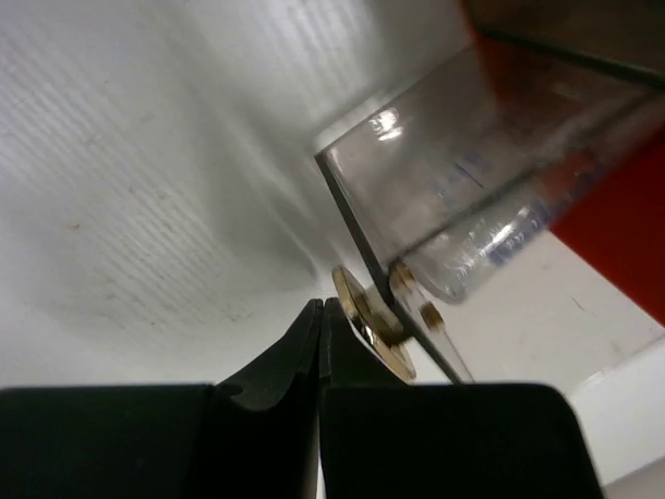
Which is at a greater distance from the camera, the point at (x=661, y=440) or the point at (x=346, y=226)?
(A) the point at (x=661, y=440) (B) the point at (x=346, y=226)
A
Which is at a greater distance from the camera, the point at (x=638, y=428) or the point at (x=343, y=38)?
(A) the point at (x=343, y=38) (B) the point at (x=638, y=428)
B
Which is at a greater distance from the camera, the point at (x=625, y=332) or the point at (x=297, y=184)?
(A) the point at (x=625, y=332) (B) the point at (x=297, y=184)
A
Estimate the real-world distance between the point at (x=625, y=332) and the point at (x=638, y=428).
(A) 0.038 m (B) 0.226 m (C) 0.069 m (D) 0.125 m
D
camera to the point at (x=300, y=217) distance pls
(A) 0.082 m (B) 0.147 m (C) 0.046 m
B
